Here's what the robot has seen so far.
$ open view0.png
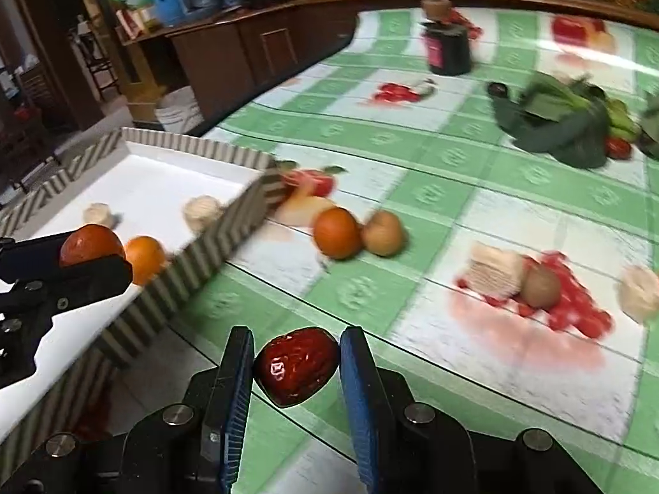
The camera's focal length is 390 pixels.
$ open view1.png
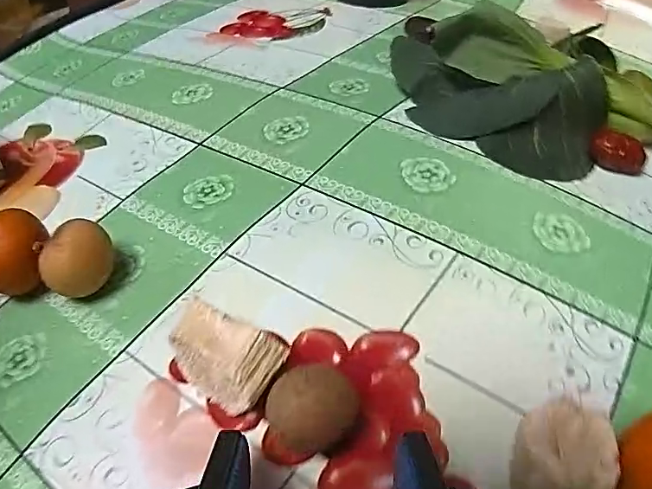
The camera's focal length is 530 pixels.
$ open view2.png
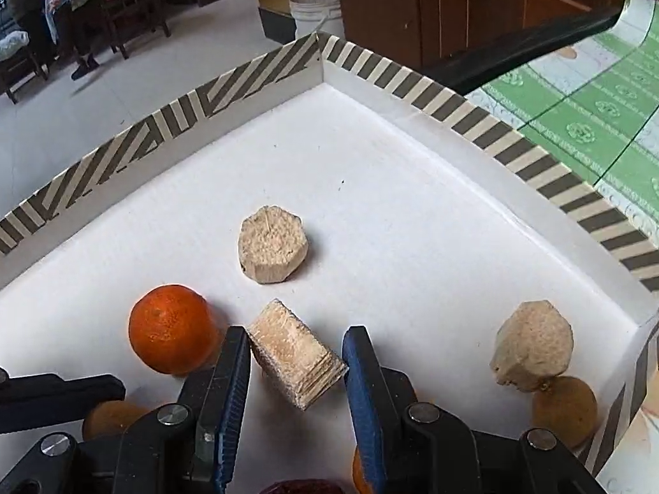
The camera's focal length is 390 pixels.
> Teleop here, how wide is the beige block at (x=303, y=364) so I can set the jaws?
1.8 cm
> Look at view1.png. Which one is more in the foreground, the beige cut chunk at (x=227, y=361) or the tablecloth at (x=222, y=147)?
the beige cut chunk
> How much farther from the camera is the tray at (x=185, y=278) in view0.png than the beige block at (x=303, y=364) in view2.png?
13.4 cm
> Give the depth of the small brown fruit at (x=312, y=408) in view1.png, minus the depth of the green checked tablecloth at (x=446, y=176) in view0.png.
-15.0 cm
